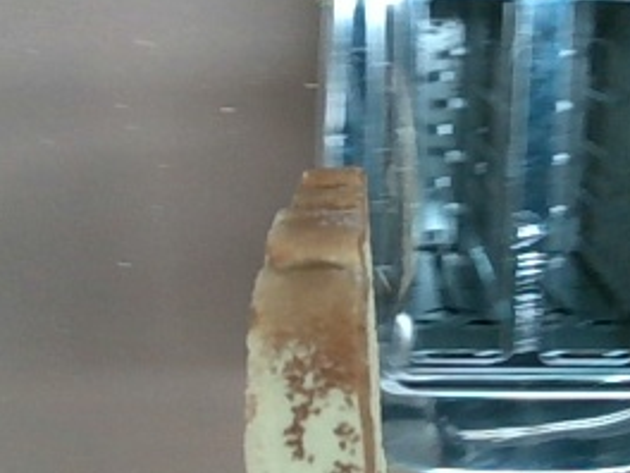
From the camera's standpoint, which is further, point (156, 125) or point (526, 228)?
point (156, 125)

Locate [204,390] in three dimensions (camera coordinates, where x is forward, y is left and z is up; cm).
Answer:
(56.2, 6.6, -9.2)

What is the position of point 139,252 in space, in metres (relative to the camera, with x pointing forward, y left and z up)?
(0.541, 0.100, -0.009)

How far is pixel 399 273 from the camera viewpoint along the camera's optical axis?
353 mm

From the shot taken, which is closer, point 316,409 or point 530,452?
point 316,409

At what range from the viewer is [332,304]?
0.480ft

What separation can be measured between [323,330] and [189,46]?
39.1cm

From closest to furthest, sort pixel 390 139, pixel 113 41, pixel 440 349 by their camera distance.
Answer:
pixel 390 139 → pixel 440 349 → pixel 113 41

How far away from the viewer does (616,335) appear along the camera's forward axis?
0.362m

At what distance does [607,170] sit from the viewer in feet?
1.160

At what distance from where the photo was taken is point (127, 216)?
1.758 ft

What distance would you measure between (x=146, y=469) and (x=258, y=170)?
201 mm

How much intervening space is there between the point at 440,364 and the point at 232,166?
0.210m

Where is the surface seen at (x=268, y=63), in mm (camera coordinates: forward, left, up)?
(508, 25, 95)

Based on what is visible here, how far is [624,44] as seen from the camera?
0.349 metres

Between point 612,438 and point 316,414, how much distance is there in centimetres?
26.2

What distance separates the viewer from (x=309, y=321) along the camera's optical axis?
143mm

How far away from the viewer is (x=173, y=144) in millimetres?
523

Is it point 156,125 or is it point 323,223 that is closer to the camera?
point 323,223

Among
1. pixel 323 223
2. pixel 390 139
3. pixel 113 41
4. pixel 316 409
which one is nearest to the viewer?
pixel 316 409

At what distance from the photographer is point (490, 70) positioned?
0.338 m

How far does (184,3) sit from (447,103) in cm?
21.5

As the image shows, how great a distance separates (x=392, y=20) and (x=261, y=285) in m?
0.194
